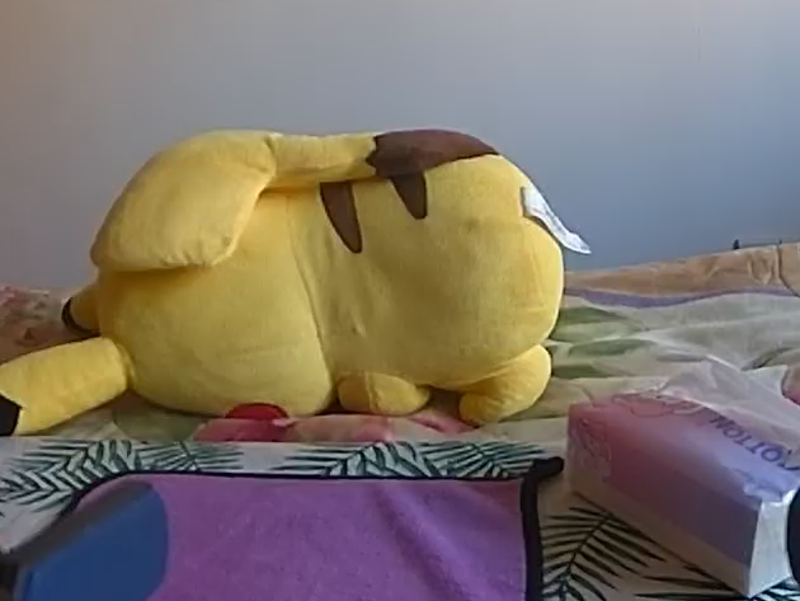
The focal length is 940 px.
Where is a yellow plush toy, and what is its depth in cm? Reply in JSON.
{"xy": [290, 273], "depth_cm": 67.6}
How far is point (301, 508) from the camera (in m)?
0.50
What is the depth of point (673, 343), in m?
0.78
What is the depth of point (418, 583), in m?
0.43
